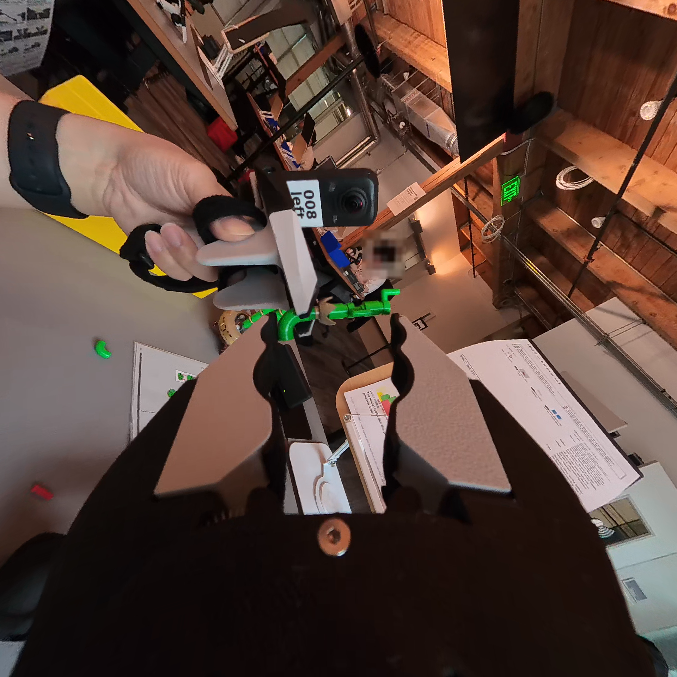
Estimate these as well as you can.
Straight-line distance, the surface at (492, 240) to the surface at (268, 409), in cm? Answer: Straight line: 584.6 cm.
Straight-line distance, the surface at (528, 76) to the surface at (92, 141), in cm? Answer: Straight line: 399.4 cm.
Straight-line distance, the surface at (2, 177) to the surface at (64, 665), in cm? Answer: Straight line: 25.7 cm.
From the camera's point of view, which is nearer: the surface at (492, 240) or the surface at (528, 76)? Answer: The surface at (528, 76) is nearer the lens.
